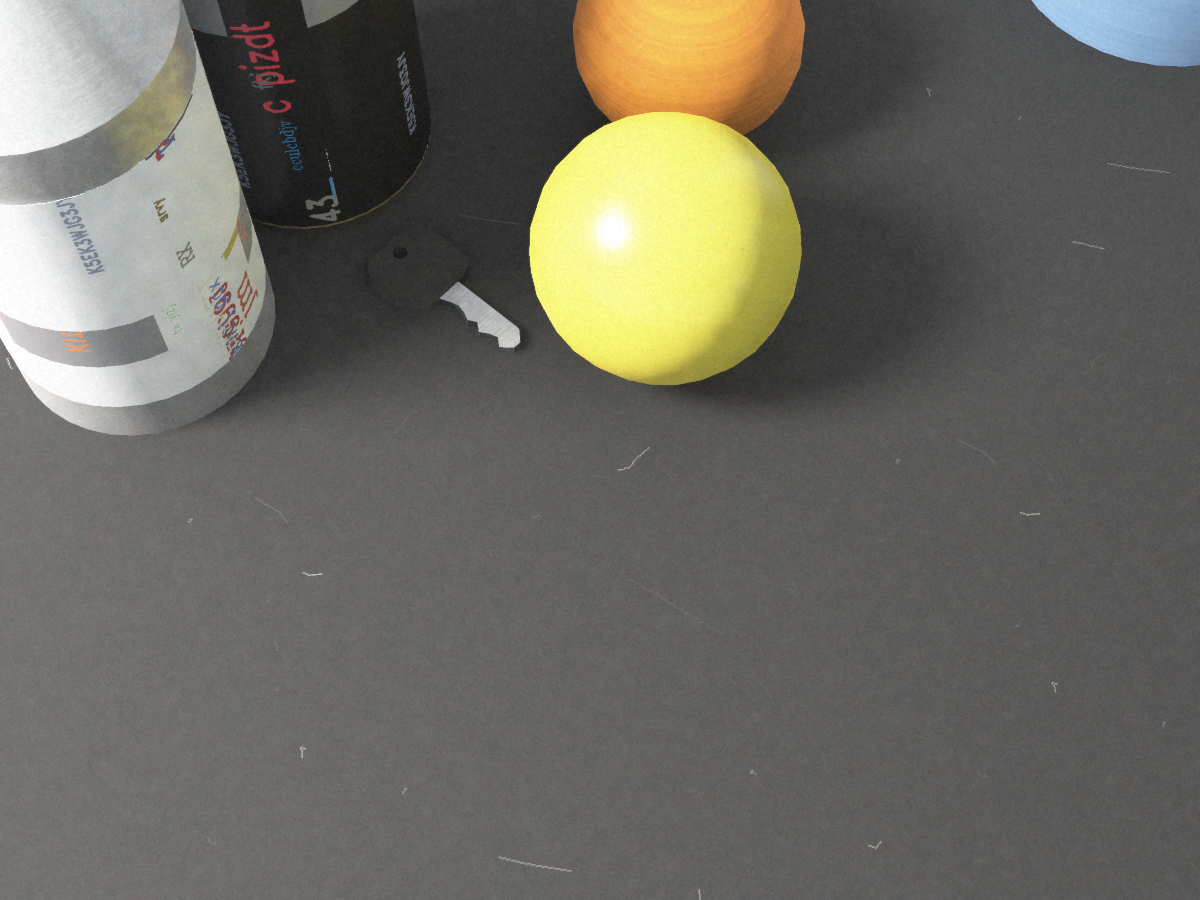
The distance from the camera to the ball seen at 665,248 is 42.7 cm.
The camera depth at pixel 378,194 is 49.9 cm.
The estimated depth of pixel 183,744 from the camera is 43.8 cm.
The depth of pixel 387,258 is 49.6 cm.
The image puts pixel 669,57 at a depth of 47.1 cm.
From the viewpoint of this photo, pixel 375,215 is 50.7 cm away.
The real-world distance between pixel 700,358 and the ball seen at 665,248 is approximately 3.1 cm.
